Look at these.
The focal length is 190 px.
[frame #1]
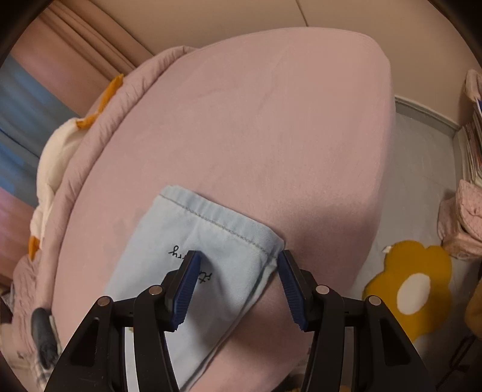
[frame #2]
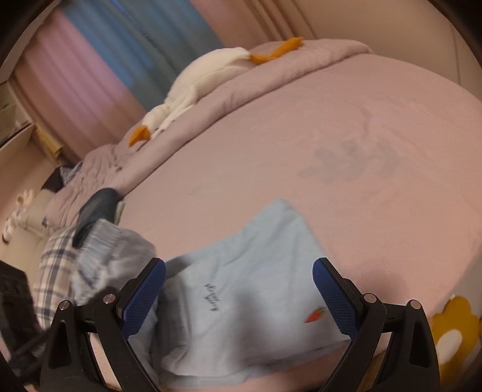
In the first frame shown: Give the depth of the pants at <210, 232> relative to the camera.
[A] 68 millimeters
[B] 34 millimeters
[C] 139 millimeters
[C] 139 millimeters
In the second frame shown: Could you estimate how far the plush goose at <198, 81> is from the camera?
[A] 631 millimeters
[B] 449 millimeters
[A] 631 millimeters
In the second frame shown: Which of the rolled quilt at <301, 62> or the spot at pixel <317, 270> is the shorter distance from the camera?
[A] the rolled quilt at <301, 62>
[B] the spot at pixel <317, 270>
[B] the spot at pixel <317, 270>
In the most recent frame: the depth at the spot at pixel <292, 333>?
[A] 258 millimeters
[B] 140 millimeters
[B] 140 millimeters
